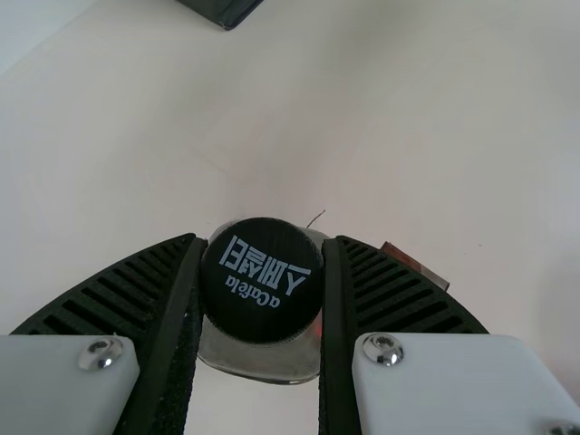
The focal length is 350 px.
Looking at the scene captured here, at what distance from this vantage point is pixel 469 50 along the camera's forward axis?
358mm

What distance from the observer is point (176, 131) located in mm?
313

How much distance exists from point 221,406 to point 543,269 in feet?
0.88

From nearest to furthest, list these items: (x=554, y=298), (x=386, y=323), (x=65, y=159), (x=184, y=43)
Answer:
(x=386, y=323) → (x=554, y=298) → (x=65, y=159) → (x=184, y=43)

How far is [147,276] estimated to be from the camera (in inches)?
3.87

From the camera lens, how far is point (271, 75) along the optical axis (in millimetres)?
338

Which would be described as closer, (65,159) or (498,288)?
(498,288)

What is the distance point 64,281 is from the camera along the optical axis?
0.26 meters

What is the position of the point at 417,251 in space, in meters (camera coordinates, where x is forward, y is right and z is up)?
(0.282, 0.102, -0.032)

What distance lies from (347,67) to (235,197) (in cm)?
17.2

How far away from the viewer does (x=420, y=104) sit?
332 millimetres

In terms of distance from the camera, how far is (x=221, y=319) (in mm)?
104

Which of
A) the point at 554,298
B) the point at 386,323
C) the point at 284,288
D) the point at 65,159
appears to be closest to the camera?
the point at 386,323

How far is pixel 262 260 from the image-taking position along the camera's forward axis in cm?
10.6

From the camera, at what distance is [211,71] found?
1.108ft

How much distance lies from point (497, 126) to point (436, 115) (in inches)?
2.29

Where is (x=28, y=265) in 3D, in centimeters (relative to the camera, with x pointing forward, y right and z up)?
(26.7, -20.0, -4.1)

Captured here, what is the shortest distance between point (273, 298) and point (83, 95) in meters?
0.32

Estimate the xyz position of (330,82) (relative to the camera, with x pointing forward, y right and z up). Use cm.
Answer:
(33.8, 3.9, 12.4)

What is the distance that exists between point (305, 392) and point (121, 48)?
35.0 cm

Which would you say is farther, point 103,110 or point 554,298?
point 103,110

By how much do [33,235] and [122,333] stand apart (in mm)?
259

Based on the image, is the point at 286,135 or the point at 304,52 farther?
the point at 304,52
